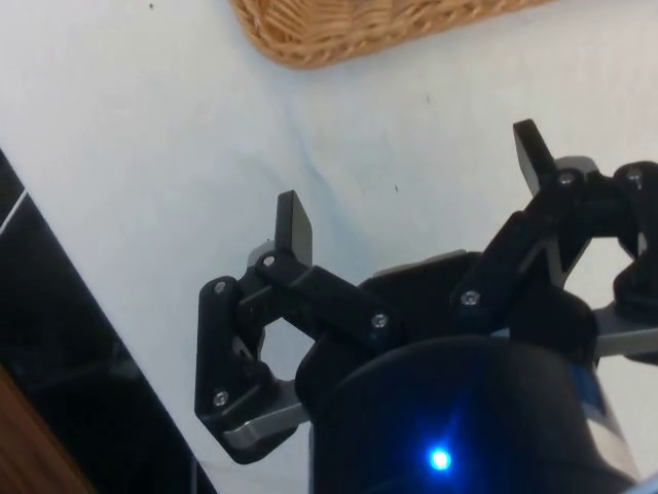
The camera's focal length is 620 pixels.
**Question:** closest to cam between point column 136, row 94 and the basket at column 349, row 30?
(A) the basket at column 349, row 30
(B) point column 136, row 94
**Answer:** (A)

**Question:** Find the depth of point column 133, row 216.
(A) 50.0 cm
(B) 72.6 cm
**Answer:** (A)

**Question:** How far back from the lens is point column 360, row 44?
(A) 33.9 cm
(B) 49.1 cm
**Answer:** (A)

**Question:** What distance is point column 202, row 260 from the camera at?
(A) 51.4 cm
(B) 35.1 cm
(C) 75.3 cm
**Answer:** (A)

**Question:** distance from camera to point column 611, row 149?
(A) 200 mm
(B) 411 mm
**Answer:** (B)

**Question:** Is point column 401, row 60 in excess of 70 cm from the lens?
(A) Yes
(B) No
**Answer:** (B)

